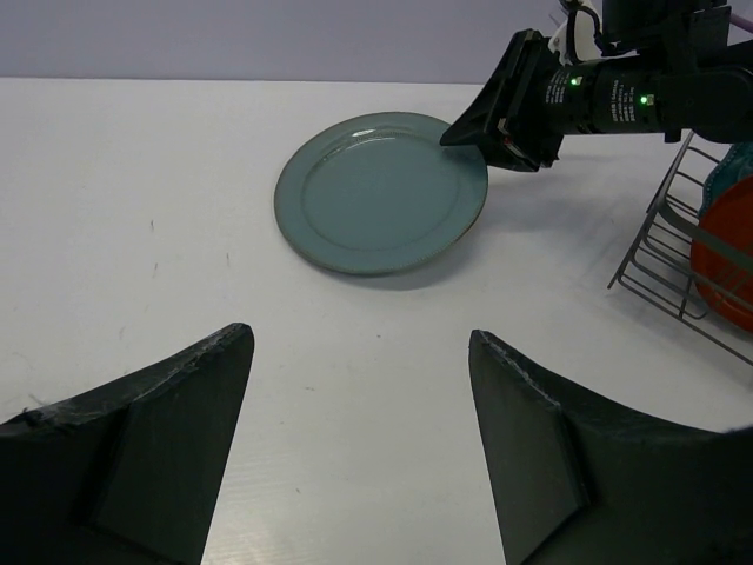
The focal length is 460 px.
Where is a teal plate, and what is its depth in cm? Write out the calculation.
Location: (374, 199)
Opposite edges: (279, 227), (482, 159)
Span in pixels = sqrt((482 - 279)**2 + (227 - 159)**2) = 214 px
True span ~ 21.5 cm
Depth = focal length * true span / span in pixels = 460 * 21.5 / 214 = 46.2 cm
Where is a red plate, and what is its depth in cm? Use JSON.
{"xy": [727, 220], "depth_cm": 43.9}
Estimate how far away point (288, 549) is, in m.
0.299
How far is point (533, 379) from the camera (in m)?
0.098
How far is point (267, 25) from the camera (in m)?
0.573
